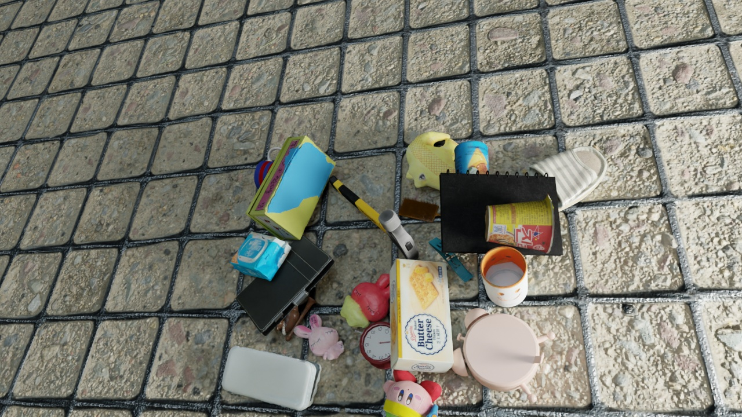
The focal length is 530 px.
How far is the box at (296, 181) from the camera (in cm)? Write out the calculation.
Edge pixels: (314, 143), (268, 231)
Physical size ≈ 23.0 cm
Size in pixels = sqrt((314 - 268)^2 + (231 - 143)^2) = 99 px
Depth = focal length * physical size / size in pixels = 530 * 23.0 / 99 = 123.1 cm
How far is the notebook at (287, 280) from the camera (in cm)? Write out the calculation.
Edge pixels: (250, 319), (321, 249)
Physical size ≈ 21.4 cm
Size in pixels = sqrt((321 - 250)^2 + (319 - 249)^2) = 100 px
Depth = focal length * physical size / size in pixels = 530 * 21.4 / 100 = 113.4 cm
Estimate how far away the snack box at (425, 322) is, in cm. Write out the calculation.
Edge pixels: (419, 260), (422, 372)
Physical size ≈ 21.2 cm
Size in pixels = sqrt((422 - 419)^2 + (372 - 260)^2) = 112 px
Depth = focal length * physical size / size in pixels = 530 * 21.2 / 112 = 100.3 cm
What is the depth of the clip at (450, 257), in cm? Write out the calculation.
Edge pixels: (433, 238), (470, 280)
Physical size ≈ 11.3 cm
Size in pixels = sqrt((470 - 433)^2 + (280 - 238)^2) = 56 px
Depth = focal length * physical size / size in pixels = 530 * 11.3 / 56 = 106.9 cm
